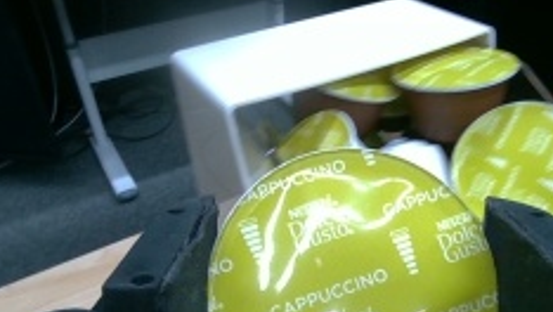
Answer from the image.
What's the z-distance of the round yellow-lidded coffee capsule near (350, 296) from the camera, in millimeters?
81
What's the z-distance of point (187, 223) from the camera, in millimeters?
88
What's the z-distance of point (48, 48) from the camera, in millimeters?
1808
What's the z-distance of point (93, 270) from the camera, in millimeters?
482
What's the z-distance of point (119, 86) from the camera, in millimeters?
2298
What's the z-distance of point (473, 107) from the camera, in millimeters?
211
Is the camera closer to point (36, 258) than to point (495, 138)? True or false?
False
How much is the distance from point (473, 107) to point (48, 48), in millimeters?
1840
